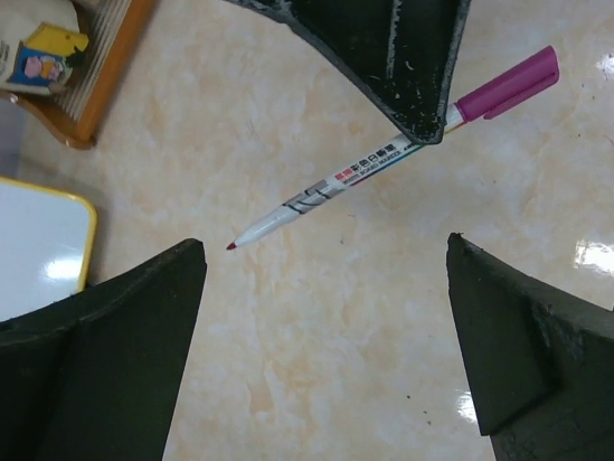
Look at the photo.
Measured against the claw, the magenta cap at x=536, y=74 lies right.
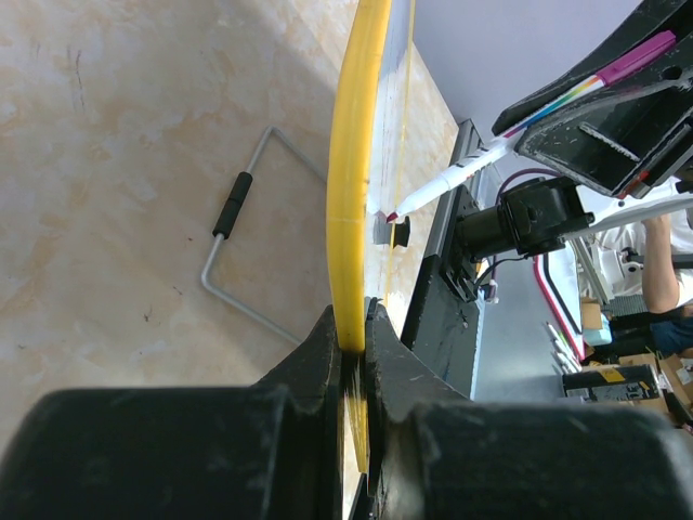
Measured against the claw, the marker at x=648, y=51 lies right.
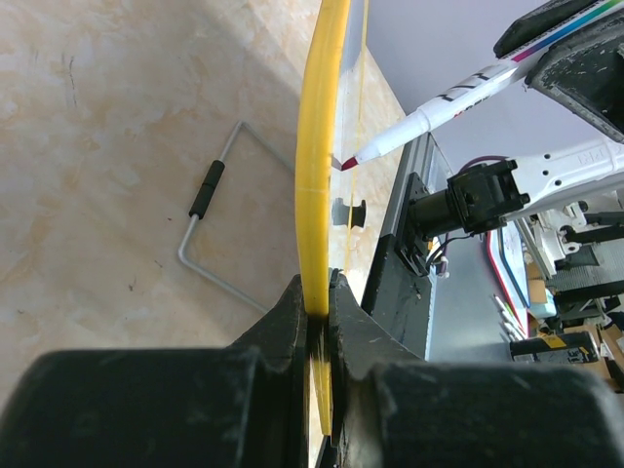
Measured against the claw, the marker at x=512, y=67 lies right.
